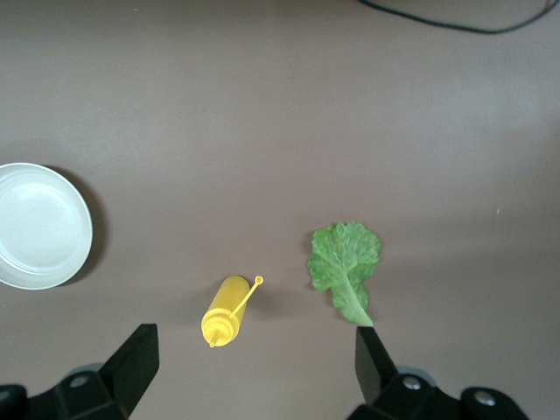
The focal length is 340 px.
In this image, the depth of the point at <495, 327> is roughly 567 millimetres.
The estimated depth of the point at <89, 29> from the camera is 504 millimetres.
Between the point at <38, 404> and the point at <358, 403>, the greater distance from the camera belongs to the point at <358, 403>.
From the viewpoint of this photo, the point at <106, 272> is 552 millimetres away.
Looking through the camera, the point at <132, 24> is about 504 millimetres away.
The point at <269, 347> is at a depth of 570 millimetres.
